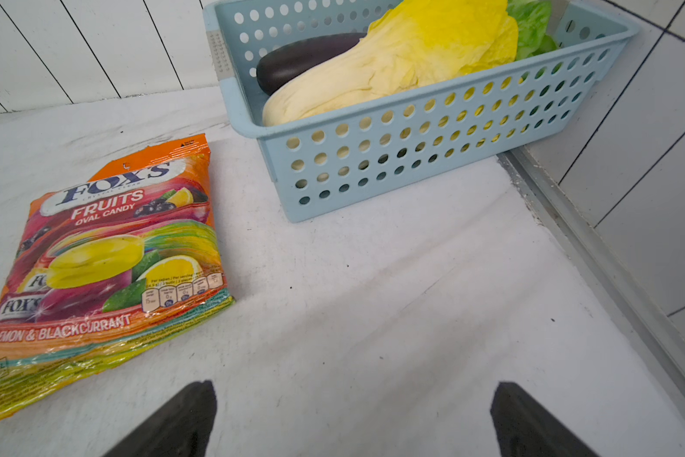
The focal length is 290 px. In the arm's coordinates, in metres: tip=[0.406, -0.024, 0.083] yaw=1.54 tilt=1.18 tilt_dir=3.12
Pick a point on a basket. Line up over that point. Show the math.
Basket: pixel (342, 156)
Going straight down, the gripper lands at: (355, 433)
Error right in the image ≈ -0.008 m
Error up in the image ≈ 0.135 m
Image right, in the arm's axes = (cos(yaw), sin(yaw)) = (cos(1.54), sin(1.54)) = (0.031, 1.000)
Image up, in the arm's axes = (-sin(yaw), cos(yaw)) = (-1.000, 0.031)
Move = error right * image right + error up * image up = -0.008 * (0.031, 1.000) + 0.135 * (-1.000, 0.031) = (-0.135, -0.004) m
Goal = tip + move = (0.406, -0.024) + (-0.135, -0.004) = (0.271, -0.028) m
Distance to move = sqrt((-0.135)^2 + (-0.004)^2) = 0.135 m
Lined up before the move (within 0.02 m)? 0.135 >= 0.02, so no
